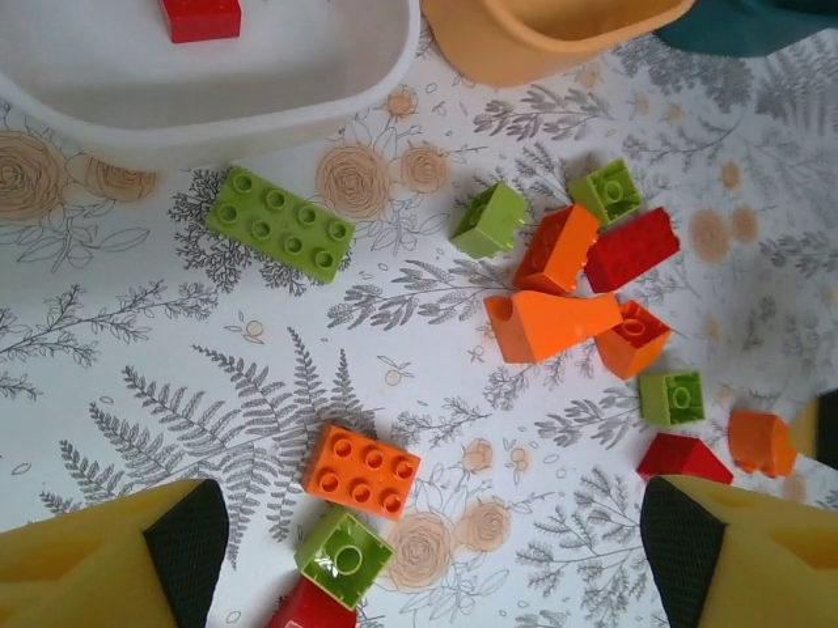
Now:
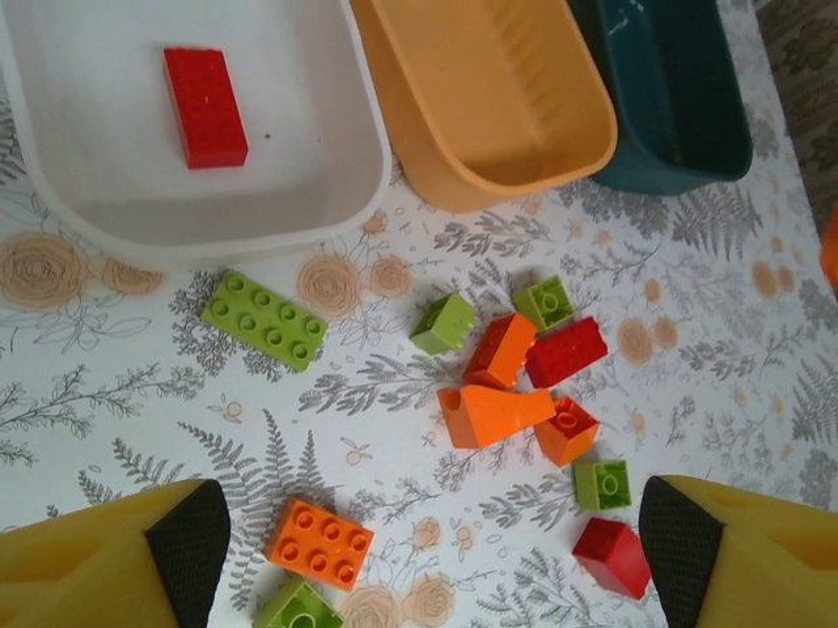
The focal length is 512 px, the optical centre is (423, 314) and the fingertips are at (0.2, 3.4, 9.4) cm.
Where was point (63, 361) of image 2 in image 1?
[54, 282]
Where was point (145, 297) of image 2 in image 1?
[140, 204]
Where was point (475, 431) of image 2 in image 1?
[531, 343]
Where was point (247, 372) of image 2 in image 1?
[265, 286]
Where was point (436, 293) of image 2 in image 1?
[479, 186]
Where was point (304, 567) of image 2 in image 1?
[345, 497]
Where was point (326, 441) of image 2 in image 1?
[361, 360]
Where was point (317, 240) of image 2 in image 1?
[333, 116]
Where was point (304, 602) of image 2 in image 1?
[348, 533]
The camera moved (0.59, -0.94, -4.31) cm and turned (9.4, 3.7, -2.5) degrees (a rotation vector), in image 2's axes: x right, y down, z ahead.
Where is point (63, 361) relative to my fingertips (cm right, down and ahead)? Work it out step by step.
Match in image 1: (54, 282)
Lens distortion: small
Corrected for the turn = (54, 282) rotated by (-9.4, -3.7, 2.5) degrees = (1, 349)
Shift in x = 1 - 63 = -62 px
Pixels from centre = 1 - 423 = -422 px
Depth = (focal length * move right - pixels from centre * move ahead) / shift = (512 * 0.59 - (-422) * (-4.31)) / (-62) = (302.08 - 1818.82) / (-62) = -1516.74 / (-62) = 24.5 cm
Right of the camera ~ -17.5 cm
Down from the camera ~ 2.3 cm
Offset = (right, down, depth) - fingertips = (-17.5, 2.3, 24.5) - (0.2, 3.4, 9.4) = (-17.7, -1.1, 15.1) cm
Is that point where the fingertips would close? no
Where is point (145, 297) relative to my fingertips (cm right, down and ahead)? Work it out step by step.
Match in image 1: (140, 204)
Lens distortion: small
Corrected for the turn = (140, 204) rotated by (-9.4, -3.7, 2.5) degrees = (106, 274)
Shift in x = 106 - 145 = -39 px
Pixels from centre = 106 - 423 = -317 px
Depth = (focal length * move right - pixels from centre * move ahead) / shift = (512 * 0.59 - (-317) * (-4.31)) / (-39) = (302.08 - 1366.27) / (-39) = -1064.19 / (-39) = 27.3 cm
Right of the camera = (x - centre x) * depth / focal length = (145 - 423) * 27.3 / 512 = -14.8 cm
Down from the camera = (y - centre y) * depth / focal length = (297 - 314) * 27.3 / 512 = -0.9 cm
Offset = (right, down, depth) - fingertips = (-14.8, -0.9, 27.3) - (0.2, 3.4, 9.4) = (-15.0, -4.3, 17.9) cm
Is that point where the fingertips would close? no
